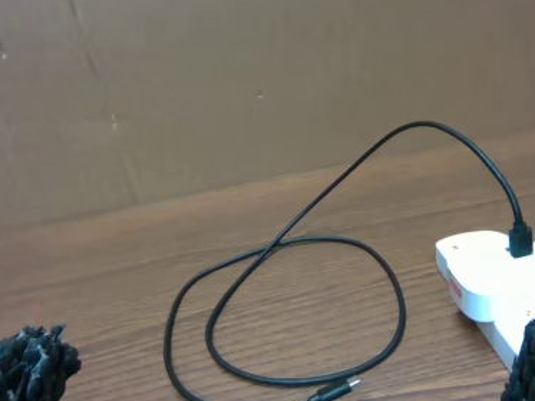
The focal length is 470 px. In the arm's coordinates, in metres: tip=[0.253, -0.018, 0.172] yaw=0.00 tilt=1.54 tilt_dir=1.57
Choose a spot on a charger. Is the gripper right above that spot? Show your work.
Charger: at (482, 269)
Where the gripper would land: below the picture
Offset right in the picture ~ 0.106 m
Offset up in the picture ~ 0.185 m
Picture right, in the arm's axes = (cos(yaw), sin(yaw)) = (cos(0.00), sin(0.00)) = (1.000, 0.000)
Picture up, in the arm's axes = (-sin(yaw), cos(yaw)) = (0.000, 1.000)
Move = offset right * picture right + offset up * picture up = 0.106 * (1.000, 0.000) + 0.185 * (0.000, 1.000) = (0.106, 0.185) m
Goal = tip + move = (0.253, -0.018) + (0.106, 0.185) = (0.359, 0.167) m
Length of the move = sqrt(0.106**2 + 0.185**2) = 0.213 m
Lined up (within 0.02 m)? 0.213 >= 0.02, so no
